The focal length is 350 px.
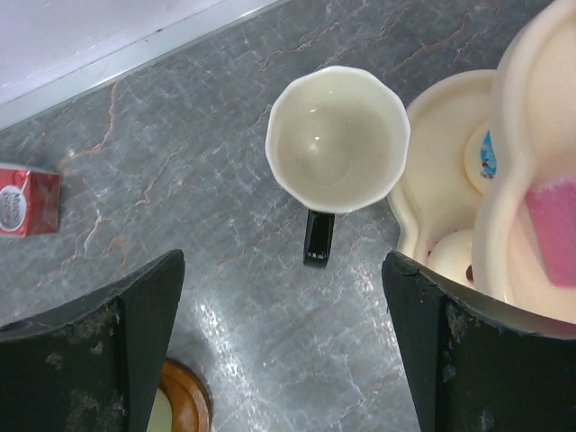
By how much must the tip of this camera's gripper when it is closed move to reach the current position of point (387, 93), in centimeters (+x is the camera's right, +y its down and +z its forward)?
(6.0, -8.9, 5.2)

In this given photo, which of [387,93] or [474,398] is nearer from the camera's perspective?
[474,398]

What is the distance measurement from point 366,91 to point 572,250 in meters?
0.13

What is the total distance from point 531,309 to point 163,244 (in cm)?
27.8

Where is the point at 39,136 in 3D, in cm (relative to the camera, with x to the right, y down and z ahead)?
(-23.0, -7.5, 32.4)

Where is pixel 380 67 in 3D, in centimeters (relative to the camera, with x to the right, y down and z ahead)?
(8.3, -13.3, 31.2)

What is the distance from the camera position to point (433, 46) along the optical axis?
309 millimetres

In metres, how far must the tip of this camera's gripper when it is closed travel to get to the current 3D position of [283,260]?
0.17

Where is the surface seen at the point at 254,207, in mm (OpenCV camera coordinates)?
(-29, -9, 318)

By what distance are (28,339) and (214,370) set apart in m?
0.29

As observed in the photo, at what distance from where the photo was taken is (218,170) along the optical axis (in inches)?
12.53

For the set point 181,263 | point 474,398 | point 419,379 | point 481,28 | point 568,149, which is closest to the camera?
point 474,398

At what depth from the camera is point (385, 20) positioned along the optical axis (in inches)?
12.24

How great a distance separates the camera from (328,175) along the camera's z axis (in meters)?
0.31

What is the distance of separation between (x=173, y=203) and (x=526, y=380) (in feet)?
0.98

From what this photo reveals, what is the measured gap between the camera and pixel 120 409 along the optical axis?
93mm

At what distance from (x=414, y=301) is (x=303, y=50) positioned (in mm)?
268

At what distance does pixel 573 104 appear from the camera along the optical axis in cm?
17.9

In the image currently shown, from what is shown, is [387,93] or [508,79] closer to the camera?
[508,79]

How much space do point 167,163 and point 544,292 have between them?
29.1 centimetres

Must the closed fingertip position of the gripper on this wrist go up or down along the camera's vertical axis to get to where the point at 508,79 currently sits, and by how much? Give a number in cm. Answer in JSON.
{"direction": "up", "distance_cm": 8.7}

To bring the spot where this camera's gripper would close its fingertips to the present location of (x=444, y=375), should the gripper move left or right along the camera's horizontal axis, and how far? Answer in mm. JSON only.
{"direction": "right", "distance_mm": 44}

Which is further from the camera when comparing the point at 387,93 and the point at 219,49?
the point at 219,49

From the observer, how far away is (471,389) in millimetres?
80

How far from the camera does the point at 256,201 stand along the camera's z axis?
1.041 ft

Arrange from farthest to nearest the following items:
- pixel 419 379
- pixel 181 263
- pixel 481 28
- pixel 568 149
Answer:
pixel 481 28, pixel 568 149, pixel 181 263, pixel 419 379

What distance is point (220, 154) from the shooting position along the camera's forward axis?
1.043 feet
